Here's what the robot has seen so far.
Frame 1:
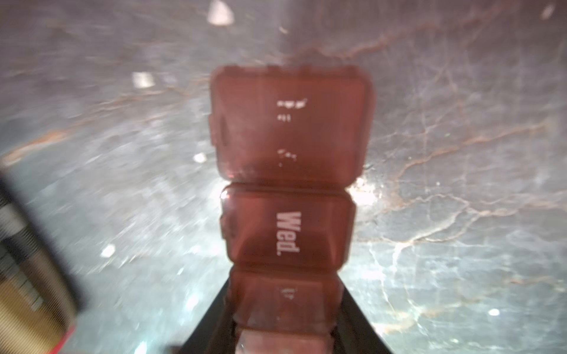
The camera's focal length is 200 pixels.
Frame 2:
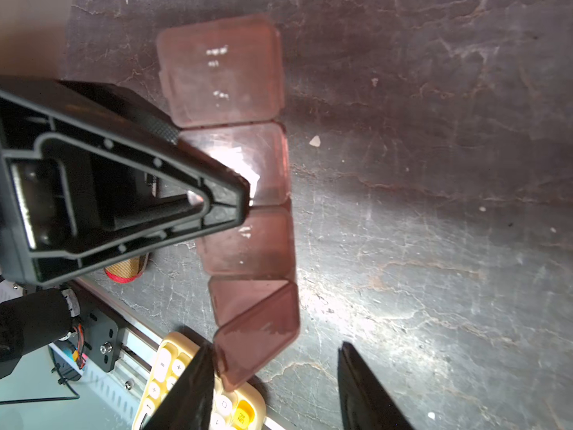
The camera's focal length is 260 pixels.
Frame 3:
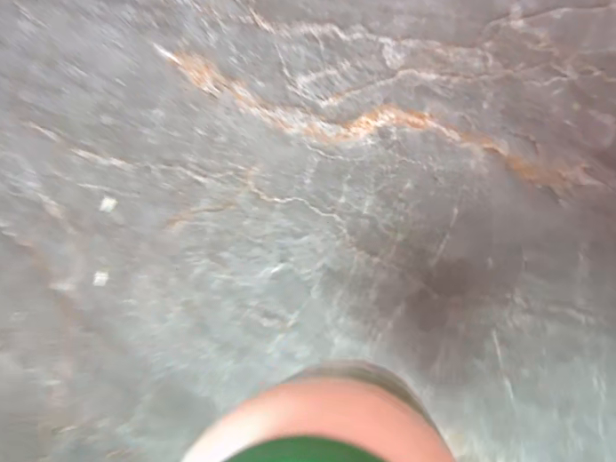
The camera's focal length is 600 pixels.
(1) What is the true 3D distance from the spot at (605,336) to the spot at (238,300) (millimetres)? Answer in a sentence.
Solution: The distance separating the spot at (605,336) and the spot at (238,300) is roughly 132 mm.
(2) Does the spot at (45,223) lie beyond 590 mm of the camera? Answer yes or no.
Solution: no
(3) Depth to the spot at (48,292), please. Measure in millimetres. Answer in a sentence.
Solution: The spot at (48,292) appears at a camera distance of 257 mm.
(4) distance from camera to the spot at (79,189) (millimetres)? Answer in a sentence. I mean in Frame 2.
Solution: The spot at (79,189) lies at roughly 92 mm from the camera.
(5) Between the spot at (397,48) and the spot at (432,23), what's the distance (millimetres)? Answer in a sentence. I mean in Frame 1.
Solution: The 3D distance between the spot at (397,48) and the spot at (432,23) comes to 14 mm.
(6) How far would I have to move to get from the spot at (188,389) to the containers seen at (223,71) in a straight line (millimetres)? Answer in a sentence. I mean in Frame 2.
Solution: Going straight from the spot at (188,389) to the containers seen at (223,71) covers 89 mm.
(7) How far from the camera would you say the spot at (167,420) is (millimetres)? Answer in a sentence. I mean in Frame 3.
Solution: Measured from the camera, the spot at (167,420) is 238 mm away.
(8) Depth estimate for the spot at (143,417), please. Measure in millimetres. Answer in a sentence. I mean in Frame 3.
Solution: From where the picture was taken, the spot at (143,417) is about 241 mm away.
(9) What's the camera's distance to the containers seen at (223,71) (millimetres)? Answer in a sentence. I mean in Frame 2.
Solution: Looking through the camera, the containers seen at (223,71) are about 84 mm away.
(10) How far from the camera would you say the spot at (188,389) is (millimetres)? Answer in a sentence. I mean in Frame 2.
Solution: The picture puts the spot at (188,389) at a depth of 71 mm.
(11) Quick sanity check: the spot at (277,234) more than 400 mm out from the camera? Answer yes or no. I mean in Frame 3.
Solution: no
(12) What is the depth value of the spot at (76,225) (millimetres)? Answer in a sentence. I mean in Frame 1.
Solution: Seen from the camera, the spot at (76,225) lies at a depth of 134 mm.
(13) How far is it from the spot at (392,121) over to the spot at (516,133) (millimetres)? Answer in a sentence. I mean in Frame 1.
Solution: As the crow flies, the spot at (392,121) to the spot at (516,133) is 54 mm.
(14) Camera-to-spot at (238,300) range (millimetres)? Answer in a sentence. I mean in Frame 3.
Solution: The scene depth at the spot at (238,300) is 237 mm.
